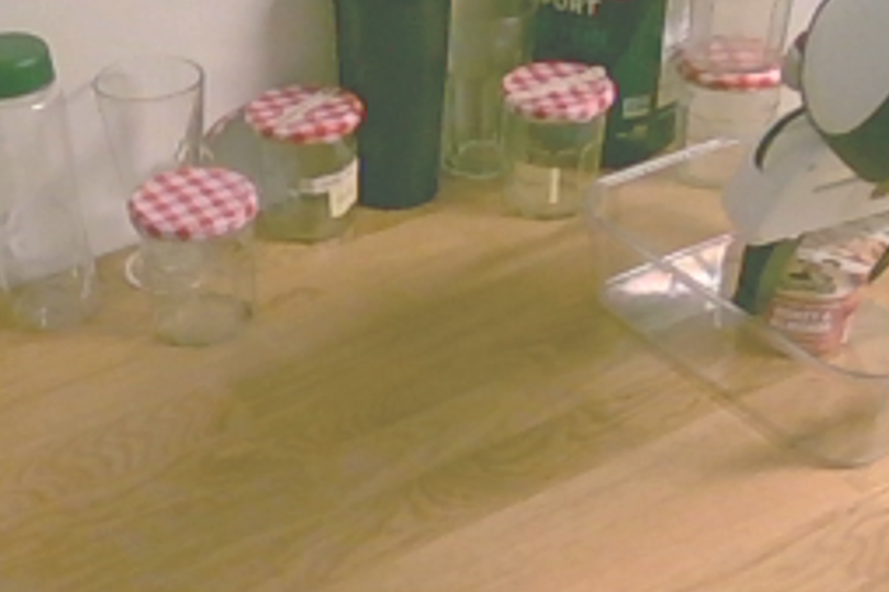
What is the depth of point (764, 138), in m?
0.716
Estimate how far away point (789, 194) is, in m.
0.737
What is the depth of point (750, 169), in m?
0.742
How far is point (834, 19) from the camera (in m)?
0.591
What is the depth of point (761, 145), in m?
0.720
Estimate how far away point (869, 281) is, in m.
0.876
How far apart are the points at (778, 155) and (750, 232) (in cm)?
4.9
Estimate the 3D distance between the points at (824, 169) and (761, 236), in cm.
5.0
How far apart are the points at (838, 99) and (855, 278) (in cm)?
32.9
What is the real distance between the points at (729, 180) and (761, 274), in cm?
9.7
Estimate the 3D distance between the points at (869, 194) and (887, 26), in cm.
22.4
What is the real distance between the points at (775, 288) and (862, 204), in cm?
7.9
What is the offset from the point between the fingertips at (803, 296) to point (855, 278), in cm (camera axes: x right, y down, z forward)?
3.5, -1.2, 0.5
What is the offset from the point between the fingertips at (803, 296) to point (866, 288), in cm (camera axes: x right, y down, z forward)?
3.9, -0.4, -0.2
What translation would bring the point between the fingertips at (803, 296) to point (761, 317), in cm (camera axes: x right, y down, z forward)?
-3.5, 1.5, -2.4
